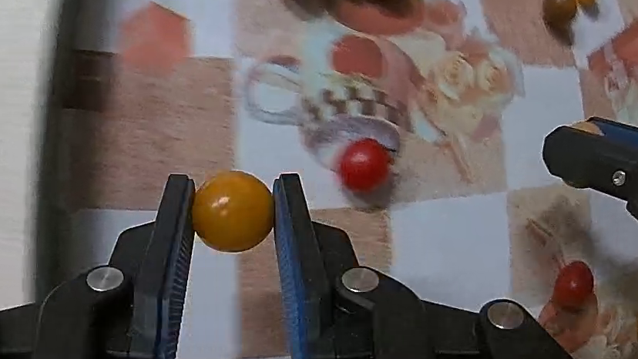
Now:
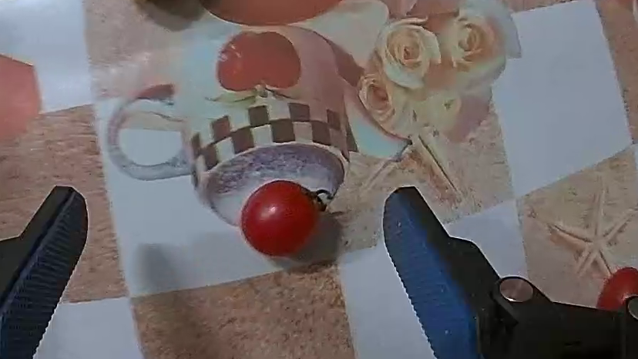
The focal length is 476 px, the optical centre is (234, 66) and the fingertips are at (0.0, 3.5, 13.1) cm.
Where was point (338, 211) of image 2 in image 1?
[395, 173]
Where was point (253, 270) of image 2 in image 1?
[331, 203]
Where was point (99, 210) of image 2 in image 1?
[226, 139]
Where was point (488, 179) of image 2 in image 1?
[491, 173]
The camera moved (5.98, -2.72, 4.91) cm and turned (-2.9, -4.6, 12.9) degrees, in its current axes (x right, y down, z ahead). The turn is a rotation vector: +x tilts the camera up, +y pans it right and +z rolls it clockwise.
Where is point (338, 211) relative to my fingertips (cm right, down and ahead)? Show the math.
Same point in image 1: (395, 173)
Lens distortion: too large to triangulate
Estimated depth: about 13.9 cm
Right of the camera: about 3.2 cm
Down from the camera: about 4.5 cm
Offset = (right, down, depth) - fingertips = (3.2, 4.5, 13.9) - (0.0, 3.5, 13.1) = (3.2, 1.0, 0.8) cm
Would closing now pinch that exact spot? maybe
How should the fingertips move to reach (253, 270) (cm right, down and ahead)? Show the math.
Same point in image 1: (331, 203)
Lens distortion: large, but it mostly cancels out here
With the camera's turn undone = (331, 203) rotated by (2.9, 4.6, -12.9) degrees = (396, 151)
Shift in x = 396 - 253 = 143 px
Pixels from centre = 396 - 234 = 162 px
Depth = (focal length * move right - pixels from centre * move ahead) / shift = (476 * 5.98 - 162 * 4.91) / 143 = (2846.48 - 795.42) / 143 = 2051.06 / 143 = 14.3 cm
Right of the camera: about 0.6 cm
Down from the camera: about 6.6 cm
Offset = (right, down, depth) - fingertips = (0.6, 6.6, 14.3) - (0.0, 3.5, 13.1) = (0.6, 3.1, 1.2) cm
Would closing now pinch that exact spot? no
